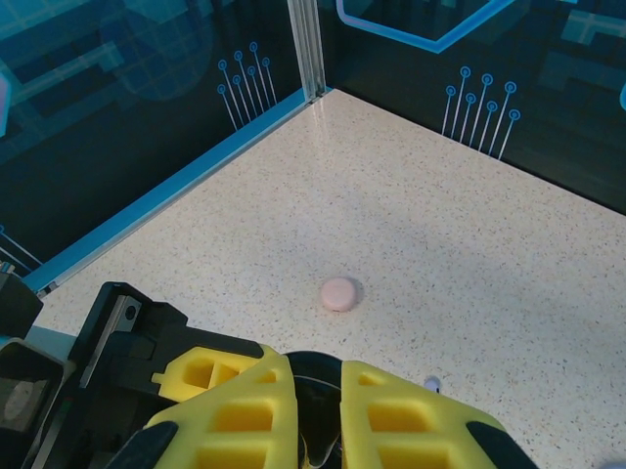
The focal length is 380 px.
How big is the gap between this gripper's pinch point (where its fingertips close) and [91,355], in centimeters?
10.4

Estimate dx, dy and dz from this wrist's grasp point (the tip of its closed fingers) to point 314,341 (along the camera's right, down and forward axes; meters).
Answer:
(-0.001, 0.098, 0.399)

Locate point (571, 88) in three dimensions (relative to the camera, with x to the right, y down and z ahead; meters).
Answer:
(0.338, -0.197, 0.497)

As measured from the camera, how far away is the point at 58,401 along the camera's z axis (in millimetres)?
140

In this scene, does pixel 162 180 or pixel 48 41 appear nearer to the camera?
pixel 48 41

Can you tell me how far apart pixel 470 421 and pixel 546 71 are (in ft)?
1.92

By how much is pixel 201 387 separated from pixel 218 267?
0.46 meters

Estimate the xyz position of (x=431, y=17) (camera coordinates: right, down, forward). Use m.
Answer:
(0.178, -0.335, 0.574)

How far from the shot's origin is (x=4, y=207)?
56.0cm

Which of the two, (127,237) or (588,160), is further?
(127,237)

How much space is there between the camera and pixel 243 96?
29.89 inches

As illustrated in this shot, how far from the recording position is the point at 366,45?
0.70m

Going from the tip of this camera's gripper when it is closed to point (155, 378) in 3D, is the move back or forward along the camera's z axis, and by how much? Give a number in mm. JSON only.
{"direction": "forward", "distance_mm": 48}

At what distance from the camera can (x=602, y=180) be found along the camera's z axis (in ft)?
1.78

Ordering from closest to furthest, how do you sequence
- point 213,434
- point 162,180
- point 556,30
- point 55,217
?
point 213,434 → point 556,30 → point 55,217 → point 162,180

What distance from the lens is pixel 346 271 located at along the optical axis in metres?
0.55

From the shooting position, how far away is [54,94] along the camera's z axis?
532 millimetres

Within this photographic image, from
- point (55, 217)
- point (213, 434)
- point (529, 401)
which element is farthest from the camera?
point (55, 217)

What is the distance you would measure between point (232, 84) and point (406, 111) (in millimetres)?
336

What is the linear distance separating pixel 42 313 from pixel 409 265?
551 millimetres

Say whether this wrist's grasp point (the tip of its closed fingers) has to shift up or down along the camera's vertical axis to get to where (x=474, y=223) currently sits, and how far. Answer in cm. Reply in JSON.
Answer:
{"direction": "up", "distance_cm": 5.7}

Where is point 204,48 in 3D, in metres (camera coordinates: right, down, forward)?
(-0.187, -0.326, 0.650)

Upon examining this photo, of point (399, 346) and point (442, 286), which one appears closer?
point (399, 346)

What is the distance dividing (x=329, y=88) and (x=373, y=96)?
0.12 m

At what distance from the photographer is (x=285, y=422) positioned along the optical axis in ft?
0.21

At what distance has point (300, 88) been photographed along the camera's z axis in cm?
85.7

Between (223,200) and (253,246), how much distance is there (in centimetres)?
12.2
